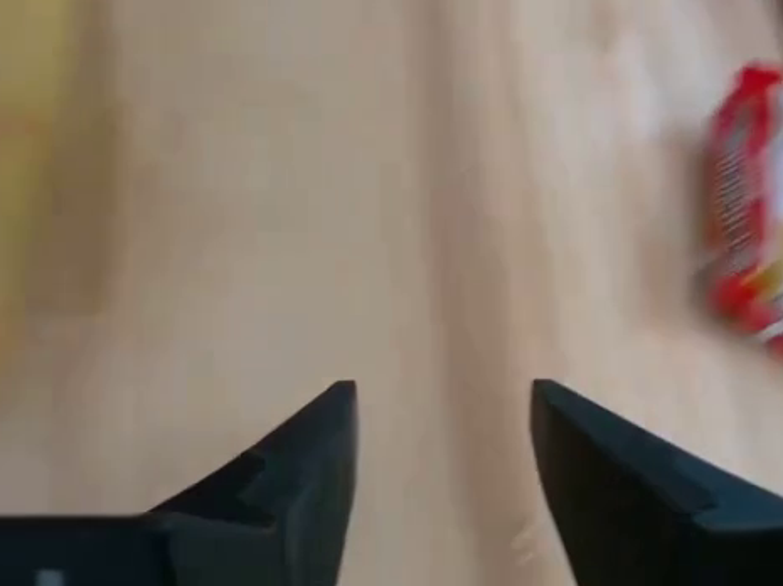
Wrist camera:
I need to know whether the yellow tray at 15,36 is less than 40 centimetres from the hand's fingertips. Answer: Yes.
